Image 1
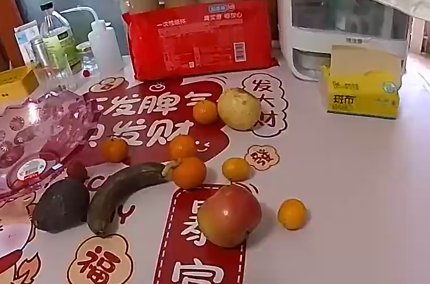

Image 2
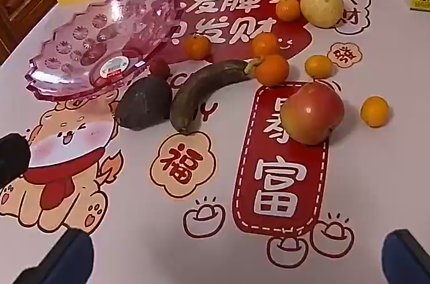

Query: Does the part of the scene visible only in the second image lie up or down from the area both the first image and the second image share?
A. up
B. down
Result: B
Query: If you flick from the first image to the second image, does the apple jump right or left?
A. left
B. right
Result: B
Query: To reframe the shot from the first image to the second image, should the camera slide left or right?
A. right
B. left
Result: B
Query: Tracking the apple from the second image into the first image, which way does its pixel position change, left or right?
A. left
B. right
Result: A
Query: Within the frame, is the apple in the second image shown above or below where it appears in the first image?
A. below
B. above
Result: B
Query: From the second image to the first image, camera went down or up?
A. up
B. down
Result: A
